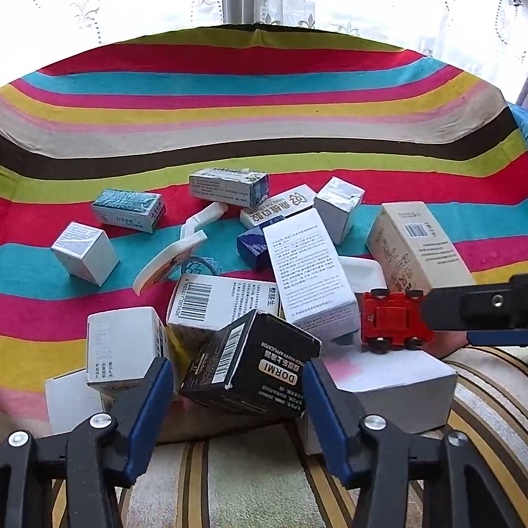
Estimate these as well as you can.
Question: To land on the striped cloth at (301,105), should the little red toy car move up or down on screen?
Answer: up

Question: is the white box at (314,290) closer to the camera than the striped cloth at (301,105) or farther? one word please
Answer: closer

Question: Quick check: is the white box at (314,290) more than 7 cm wide? Answer yes or no.
Answer: no

Question: What should the robot do to move the little red toy car at (392,323) to where the white box at (314,290) is? Give the distances along the camera's left/right, up/down and forward/back. In centimeters, please. A rough figure will do.
Answer: left 5 / up 2 / back 0

